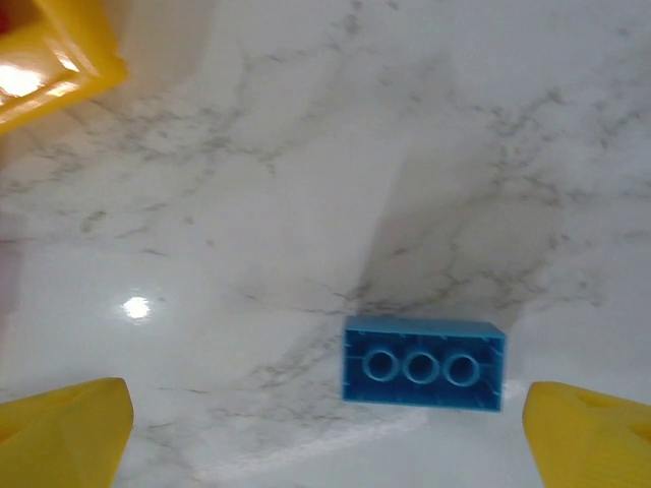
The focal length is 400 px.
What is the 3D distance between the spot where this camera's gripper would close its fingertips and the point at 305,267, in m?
0.10

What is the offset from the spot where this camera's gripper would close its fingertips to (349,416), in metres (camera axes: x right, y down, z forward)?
(0.011, 0.043, 0.094)

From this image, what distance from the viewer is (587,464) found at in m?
0.07

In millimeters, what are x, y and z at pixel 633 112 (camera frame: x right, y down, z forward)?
(129, -56, 166)

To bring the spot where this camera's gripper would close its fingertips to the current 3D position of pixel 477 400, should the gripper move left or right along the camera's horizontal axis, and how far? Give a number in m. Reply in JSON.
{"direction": "right", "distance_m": 0.060}

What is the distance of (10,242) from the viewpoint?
0.20 meters

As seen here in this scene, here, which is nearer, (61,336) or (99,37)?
(99,37)

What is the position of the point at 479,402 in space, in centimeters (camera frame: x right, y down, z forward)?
(6.2, 6.2, 15.9)

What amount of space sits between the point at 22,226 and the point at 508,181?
0.756 feet

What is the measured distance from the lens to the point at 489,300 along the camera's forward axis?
0.18 m

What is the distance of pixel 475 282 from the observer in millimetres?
177

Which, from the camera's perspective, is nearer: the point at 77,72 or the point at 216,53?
the point at 77,72

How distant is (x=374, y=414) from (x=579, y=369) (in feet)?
0.30

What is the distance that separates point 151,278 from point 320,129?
0.350 ft

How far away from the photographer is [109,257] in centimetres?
19.3

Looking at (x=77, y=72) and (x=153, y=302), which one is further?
(x=153, y=302)

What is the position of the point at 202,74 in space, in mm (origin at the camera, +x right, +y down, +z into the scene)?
(-56, -79, 182)

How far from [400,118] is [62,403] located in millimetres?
155

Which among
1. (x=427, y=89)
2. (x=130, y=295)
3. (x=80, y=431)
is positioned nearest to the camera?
(x=80, y=431)

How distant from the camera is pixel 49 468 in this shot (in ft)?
0.22

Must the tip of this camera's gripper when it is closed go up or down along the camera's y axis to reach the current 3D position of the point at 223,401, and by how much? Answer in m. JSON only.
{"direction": "down", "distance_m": 0.038}

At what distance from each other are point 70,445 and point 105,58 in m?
0.14

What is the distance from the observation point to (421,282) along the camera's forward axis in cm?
17.9

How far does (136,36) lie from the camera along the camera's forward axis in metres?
0.18

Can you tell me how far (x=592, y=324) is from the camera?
0.17m

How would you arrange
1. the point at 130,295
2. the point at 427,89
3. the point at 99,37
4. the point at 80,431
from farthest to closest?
the point at 130,295 > the point at 427,89 > the point at 99,37 > the point at 80,431

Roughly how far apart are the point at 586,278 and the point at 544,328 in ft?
0.09
